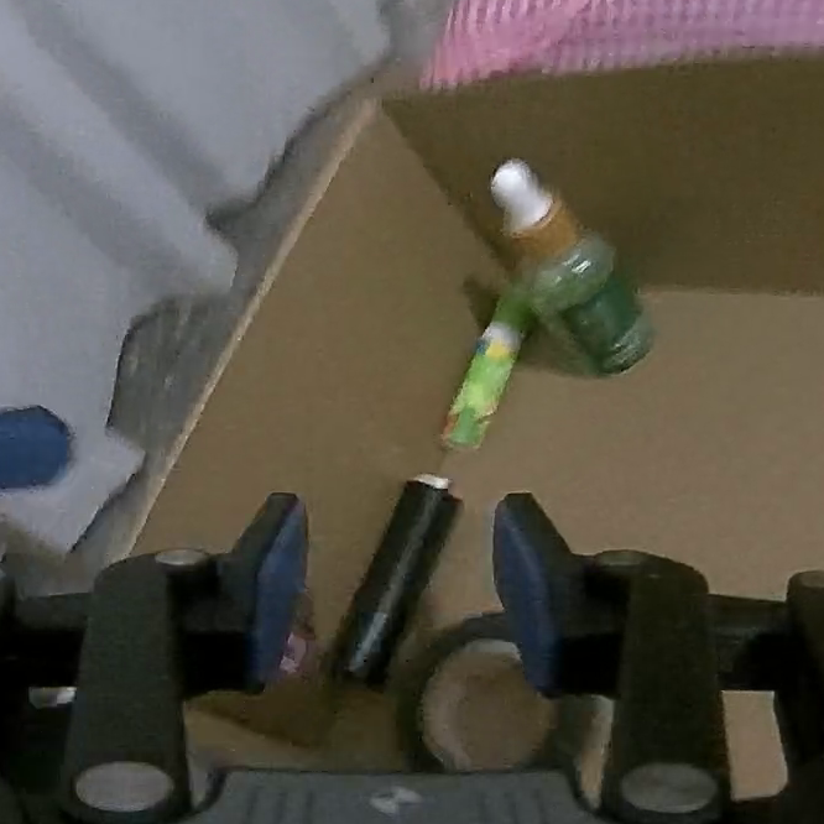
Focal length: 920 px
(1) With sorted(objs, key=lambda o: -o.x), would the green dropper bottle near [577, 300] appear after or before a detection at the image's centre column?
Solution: before
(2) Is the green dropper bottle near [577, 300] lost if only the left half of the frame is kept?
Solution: yes
